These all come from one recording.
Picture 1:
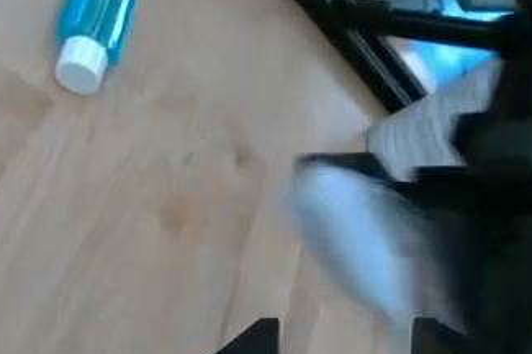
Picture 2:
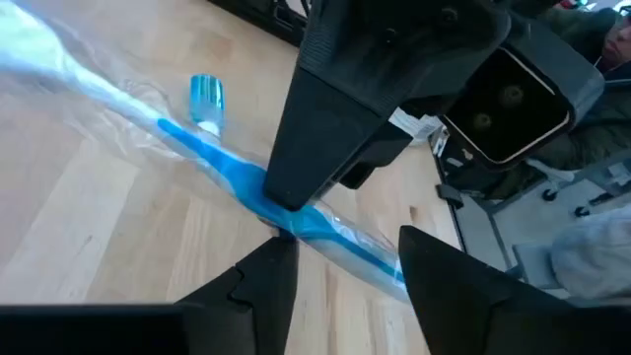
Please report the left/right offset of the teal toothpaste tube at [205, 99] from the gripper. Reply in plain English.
12.8 centimetres to the left to line up with the teal toothpaste tube at [205, 99].

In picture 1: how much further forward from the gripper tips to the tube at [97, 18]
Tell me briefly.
21.0 centimetres along the approach axis.

